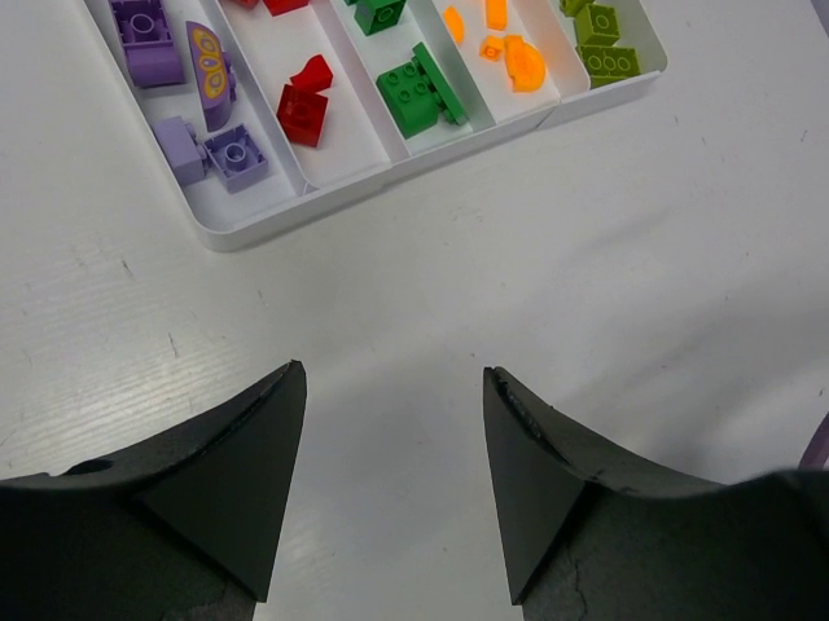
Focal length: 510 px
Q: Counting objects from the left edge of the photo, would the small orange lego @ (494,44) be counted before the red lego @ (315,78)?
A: No.
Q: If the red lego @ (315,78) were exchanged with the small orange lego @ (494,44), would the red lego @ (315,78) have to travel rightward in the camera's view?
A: Yes.
